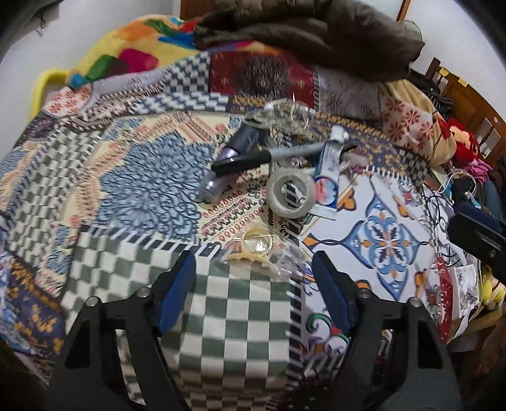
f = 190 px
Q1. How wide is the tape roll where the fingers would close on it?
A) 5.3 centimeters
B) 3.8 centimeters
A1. B) 3.8 centimeters

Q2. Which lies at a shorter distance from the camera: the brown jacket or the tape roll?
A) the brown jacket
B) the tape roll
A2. B) the tape roll

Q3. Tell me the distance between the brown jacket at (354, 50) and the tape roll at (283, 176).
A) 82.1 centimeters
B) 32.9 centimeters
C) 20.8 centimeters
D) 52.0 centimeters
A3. B) 32.9 centimeters

